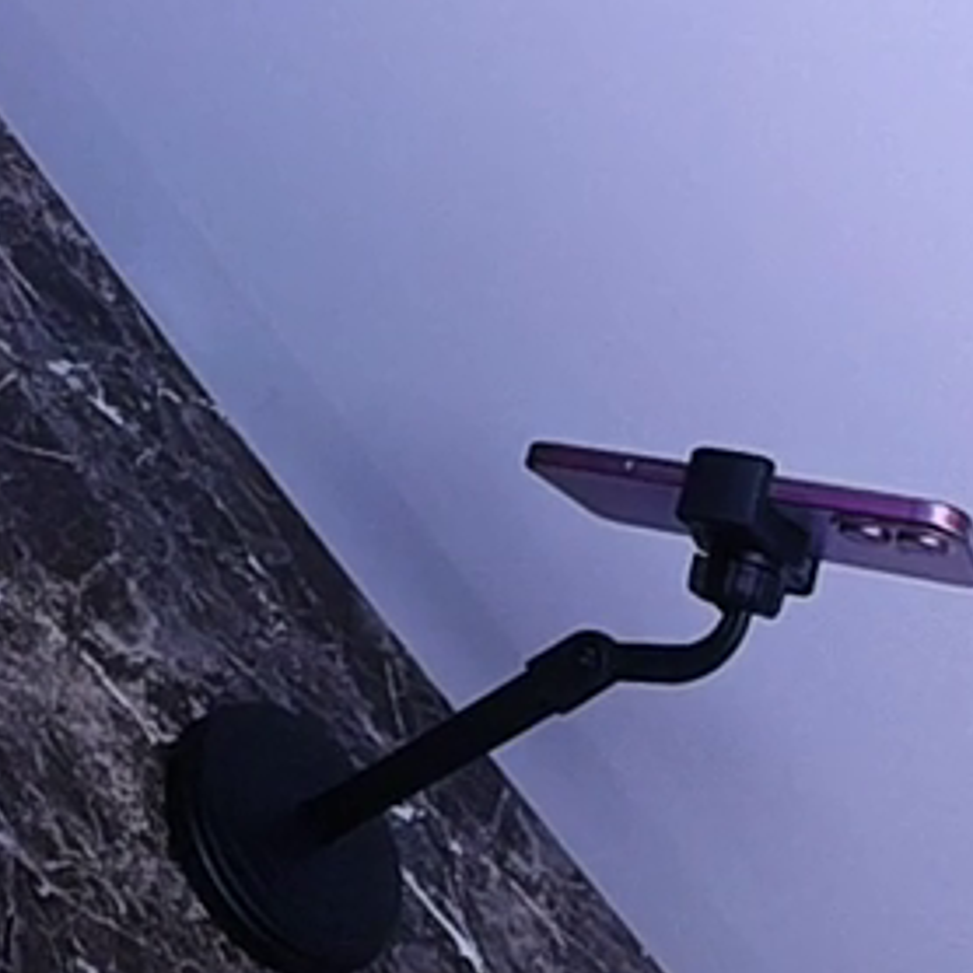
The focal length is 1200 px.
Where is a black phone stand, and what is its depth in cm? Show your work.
Position in the image: (285, 841)
Edge pixels: (197, 888), (817, 555)
Apparent span = √((817 - 197)² + (888 - 555)²) = 704 px
Physical span ≈ 23.1 cm
Depth = focal length × physical span / apparent span = 1200 × 23.1 / 704 = 39.4 cm
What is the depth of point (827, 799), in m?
0.611
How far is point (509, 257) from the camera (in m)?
0.577
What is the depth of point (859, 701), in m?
0.592
